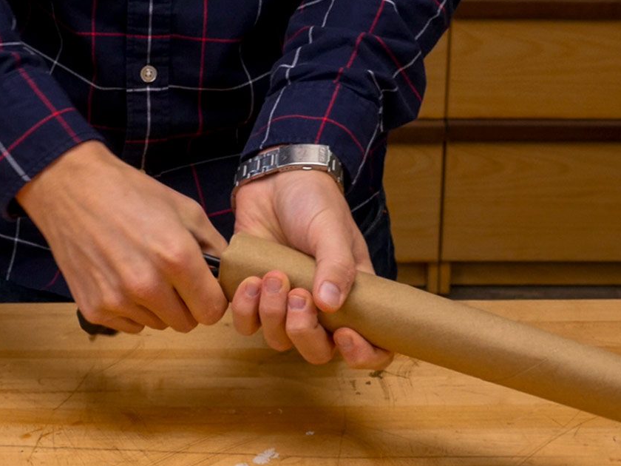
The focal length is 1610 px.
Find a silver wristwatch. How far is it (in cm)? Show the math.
Position in the image: (290, 163)
Edge pixels: (235, 169), (336, 158)
Apparent span = sqrt((336 - 235)^2 + (169 - 158)^2) = 102 px
Real span: about 6.6 cm
Distance from the camera = focal length * real span / apparent span = 1610 * 6.6 / 102 = 104.2 cm
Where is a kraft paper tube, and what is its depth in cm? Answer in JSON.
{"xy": [472, 340], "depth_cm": 93.9}
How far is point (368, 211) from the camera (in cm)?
123.7
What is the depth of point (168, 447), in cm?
98.3
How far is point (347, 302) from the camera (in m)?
0.958
